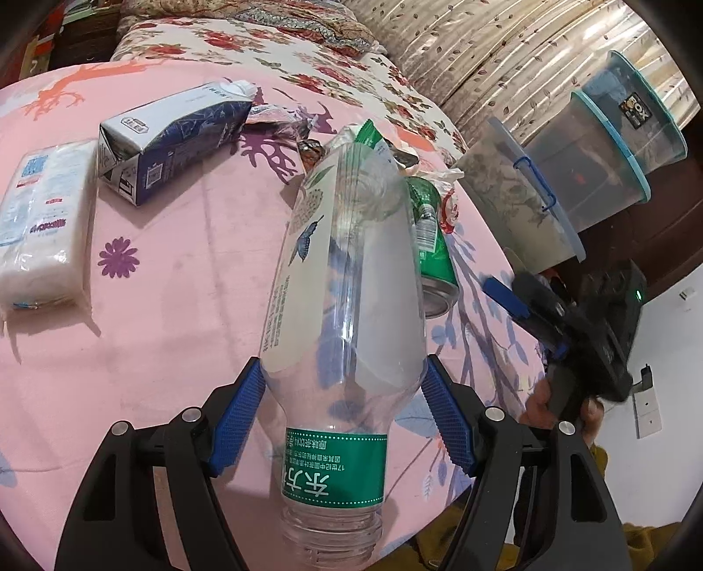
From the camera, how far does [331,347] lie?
9.5 cm

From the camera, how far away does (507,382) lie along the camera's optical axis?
0.283m

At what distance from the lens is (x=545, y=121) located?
80.3 centimetres

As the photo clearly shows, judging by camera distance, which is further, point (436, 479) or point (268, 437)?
point (436, 479)

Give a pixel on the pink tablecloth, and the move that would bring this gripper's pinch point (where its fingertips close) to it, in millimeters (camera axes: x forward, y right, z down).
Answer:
(175,307), offset (-10, -88, -28)

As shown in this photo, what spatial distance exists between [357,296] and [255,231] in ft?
0.330

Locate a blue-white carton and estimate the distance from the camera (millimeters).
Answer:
(172, 131), 107 millimeters

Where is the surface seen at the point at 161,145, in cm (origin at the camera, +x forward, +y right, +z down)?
(10.3, -9.8, -8.1)

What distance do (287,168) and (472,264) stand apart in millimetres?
277

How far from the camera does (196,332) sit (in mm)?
123

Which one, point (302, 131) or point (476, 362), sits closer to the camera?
point (302, 131)

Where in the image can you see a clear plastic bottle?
(351, 302)

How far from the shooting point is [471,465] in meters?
0.061

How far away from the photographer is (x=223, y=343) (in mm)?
130

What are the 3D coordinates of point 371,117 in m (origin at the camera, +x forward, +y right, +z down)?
(0.455, 0.054, -0.358)

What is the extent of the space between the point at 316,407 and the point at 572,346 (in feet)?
0.588

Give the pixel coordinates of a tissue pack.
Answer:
[39,229]

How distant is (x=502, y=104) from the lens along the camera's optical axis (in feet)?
3.039

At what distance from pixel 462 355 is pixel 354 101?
0.718m

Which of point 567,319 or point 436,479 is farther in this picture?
point 436,479

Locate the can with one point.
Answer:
(433, 245)

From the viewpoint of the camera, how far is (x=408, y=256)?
131 mm
